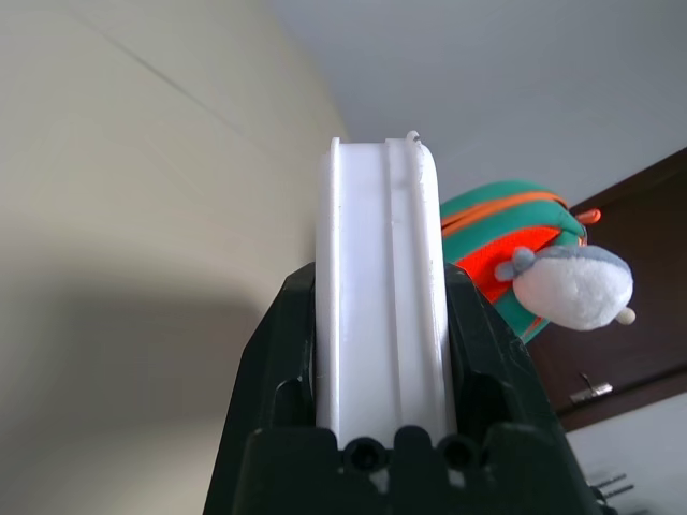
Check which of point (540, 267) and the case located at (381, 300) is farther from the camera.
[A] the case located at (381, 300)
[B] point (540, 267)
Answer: B
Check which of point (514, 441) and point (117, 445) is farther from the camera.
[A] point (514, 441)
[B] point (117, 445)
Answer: B
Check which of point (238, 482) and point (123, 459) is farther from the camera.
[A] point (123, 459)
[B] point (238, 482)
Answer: A
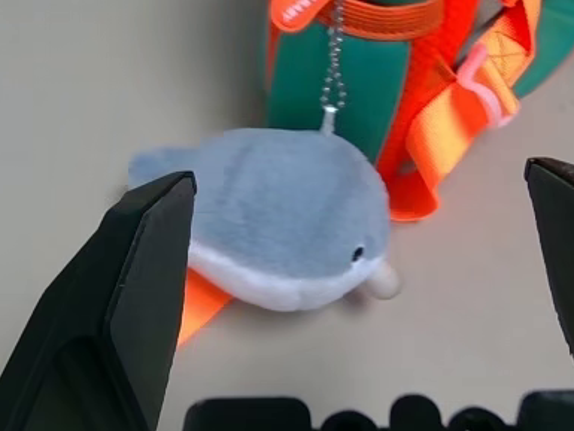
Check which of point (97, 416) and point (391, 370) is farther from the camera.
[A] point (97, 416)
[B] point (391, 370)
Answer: B
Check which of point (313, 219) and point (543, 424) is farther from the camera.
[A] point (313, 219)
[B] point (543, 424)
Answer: A
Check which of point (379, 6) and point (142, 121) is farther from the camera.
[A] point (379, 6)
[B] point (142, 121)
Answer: B
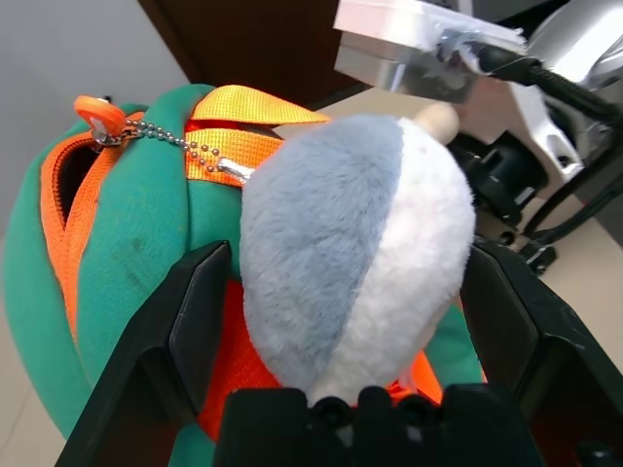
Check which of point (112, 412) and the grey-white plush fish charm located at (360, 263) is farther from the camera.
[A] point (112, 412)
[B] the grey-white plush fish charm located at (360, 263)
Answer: B
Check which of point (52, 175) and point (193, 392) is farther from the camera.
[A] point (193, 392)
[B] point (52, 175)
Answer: B
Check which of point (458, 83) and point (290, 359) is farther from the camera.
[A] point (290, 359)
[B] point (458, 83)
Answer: B
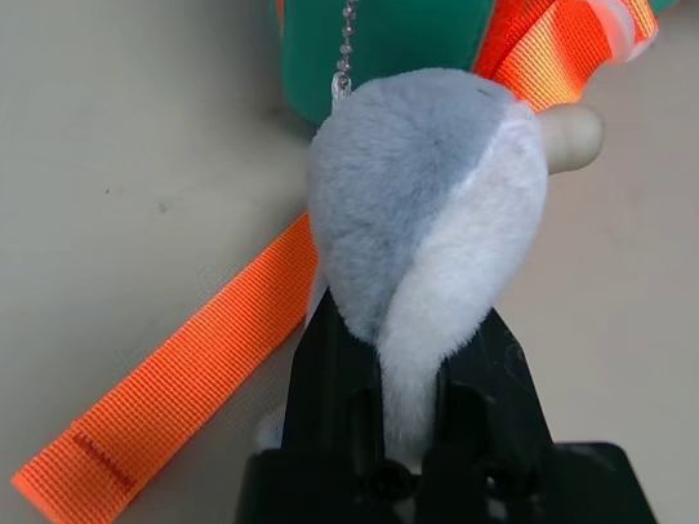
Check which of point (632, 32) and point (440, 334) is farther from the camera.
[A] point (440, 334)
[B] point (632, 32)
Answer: B
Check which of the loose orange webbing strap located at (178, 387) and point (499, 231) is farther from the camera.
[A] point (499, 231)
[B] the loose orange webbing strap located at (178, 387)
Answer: B
